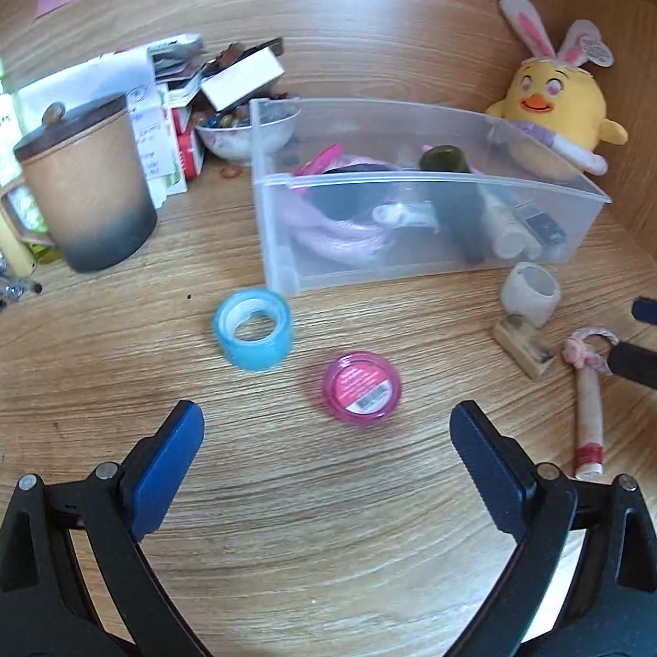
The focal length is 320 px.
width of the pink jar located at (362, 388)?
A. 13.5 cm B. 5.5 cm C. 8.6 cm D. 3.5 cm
D
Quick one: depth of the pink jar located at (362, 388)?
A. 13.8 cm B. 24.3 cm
A
